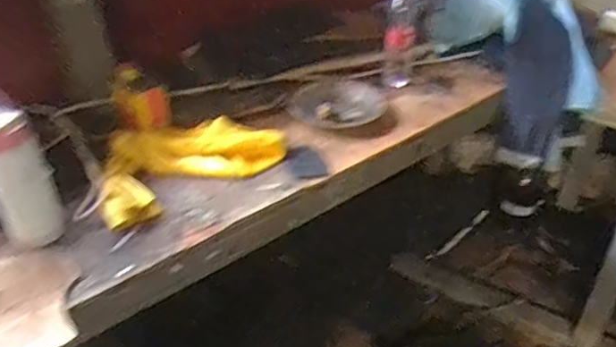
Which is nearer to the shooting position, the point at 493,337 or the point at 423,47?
the point at 423,47

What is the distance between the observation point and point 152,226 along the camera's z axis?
990 millimetres

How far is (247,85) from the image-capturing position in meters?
1.26

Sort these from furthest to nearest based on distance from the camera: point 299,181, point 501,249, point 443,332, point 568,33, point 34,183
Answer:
point 501,249, point 443,332, point 568,33, point 299,181, point 34,183

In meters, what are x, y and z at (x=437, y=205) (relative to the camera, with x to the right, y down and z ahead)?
(0.432, 0.106, 1.941)

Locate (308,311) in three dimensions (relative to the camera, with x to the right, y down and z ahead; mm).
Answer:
(1, 418, 1774)

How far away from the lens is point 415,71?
1.41m

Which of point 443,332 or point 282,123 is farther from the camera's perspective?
point 443,332

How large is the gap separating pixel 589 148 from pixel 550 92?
0.76 metres

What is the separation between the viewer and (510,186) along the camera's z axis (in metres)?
1.97

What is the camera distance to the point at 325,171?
110.1 cm

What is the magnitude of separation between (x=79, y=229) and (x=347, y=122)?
54.7 centimetres

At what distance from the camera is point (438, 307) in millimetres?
1734

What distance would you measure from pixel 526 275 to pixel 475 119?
784 millimetres

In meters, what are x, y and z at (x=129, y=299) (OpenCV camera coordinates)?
(-0.271, 0.193, 0.917)

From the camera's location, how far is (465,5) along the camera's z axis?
4.749 ft

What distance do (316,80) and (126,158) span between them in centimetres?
44.5

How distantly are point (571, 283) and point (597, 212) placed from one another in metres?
0.28

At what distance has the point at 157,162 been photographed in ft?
3.43

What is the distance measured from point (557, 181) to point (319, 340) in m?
0.97

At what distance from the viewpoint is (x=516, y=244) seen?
189.9 cm

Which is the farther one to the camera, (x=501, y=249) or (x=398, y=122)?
(x=501, y=249)

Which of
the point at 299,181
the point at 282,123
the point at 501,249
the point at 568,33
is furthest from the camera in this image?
the point at 501,249
